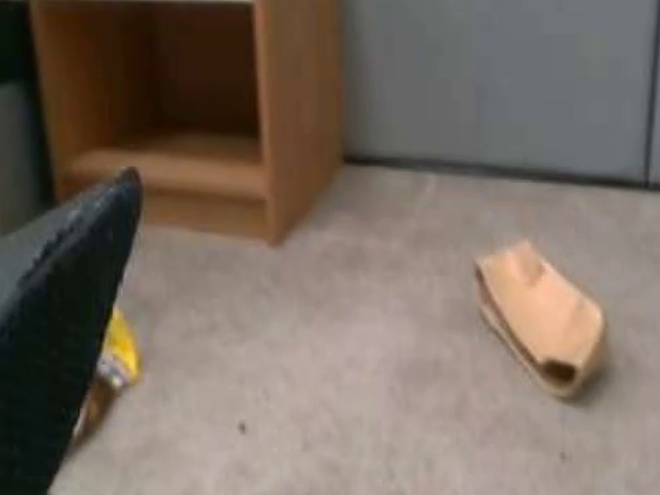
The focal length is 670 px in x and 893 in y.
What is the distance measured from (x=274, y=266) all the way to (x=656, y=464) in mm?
556

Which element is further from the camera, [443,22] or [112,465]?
[443,22]

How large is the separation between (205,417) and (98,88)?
0.630 metres

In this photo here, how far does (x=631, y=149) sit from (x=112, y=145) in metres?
0.934

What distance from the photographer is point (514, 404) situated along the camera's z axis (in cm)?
72.1

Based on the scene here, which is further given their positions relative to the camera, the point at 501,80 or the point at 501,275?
the point at 501,80

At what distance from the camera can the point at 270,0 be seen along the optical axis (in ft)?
3.058

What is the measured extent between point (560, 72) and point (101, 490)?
87.8 cm

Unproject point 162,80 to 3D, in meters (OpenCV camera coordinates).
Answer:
(-0.341, -0.260, 1.376)

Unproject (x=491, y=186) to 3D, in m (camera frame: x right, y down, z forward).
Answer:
(0.298, -0.086, 1.206)

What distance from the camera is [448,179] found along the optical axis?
4.102 feet

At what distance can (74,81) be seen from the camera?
3.706ft

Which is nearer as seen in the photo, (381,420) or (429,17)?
(381,420)

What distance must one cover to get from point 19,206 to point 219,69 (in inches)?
16.66

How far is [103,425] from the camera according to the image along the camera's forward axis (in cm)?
73.7

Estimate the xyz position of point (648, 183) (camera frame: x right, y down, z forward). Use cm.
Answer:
(56.8, -8.6, 114.6)

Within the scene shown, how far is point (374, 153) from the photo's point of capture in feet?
4.317

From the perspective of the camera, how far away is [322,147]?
120.3 centimetres

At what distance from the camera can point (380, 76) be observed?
1257 millimetres

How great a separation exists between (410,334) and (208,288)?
0.298 meters

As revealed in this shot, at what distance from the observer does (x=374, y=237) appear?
106.0cm
